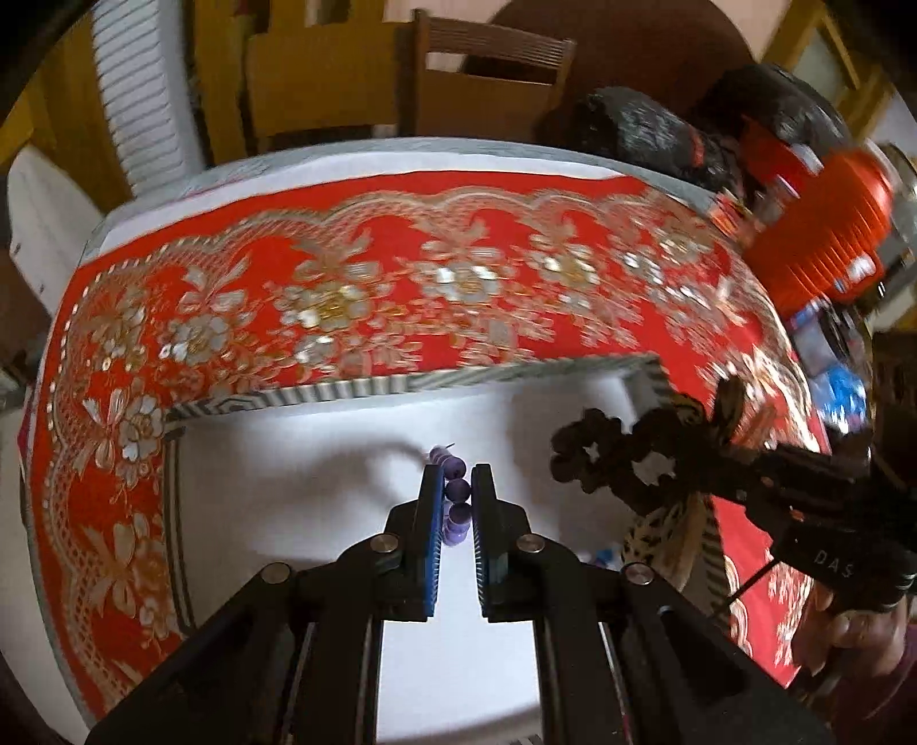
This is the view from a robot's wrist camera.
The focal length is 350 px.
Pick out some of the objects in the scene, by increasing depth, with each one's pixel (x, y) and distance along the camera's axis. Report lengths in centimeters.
1. white tray: [300, 485], 18.1 cm
2. black plastic bag: [623, 124], 52.1 cm

